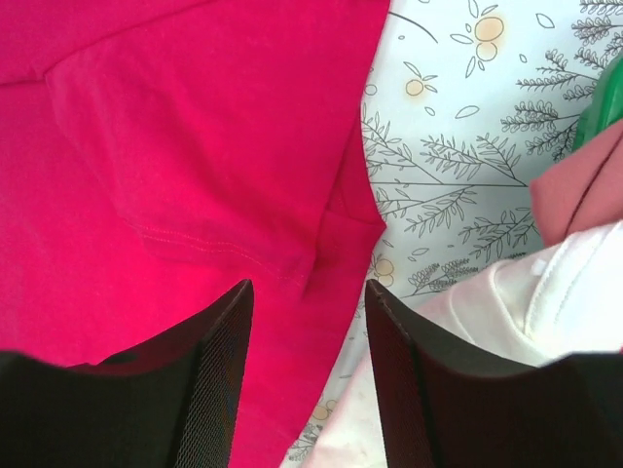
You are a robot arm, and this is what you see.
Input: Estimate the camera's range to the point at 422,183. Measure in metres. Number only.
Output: 0.204
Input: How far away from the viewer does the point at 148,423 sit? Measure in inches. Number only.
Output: 2.3
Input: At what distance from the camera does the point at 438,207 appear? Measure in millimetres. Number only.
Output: 204
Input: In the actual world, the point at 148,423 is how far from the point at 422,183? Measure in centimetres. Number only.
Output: 17.8
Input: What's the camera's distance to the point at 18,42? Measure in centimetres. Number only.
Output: 23.4
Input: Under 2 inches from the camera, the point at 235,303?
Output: No.
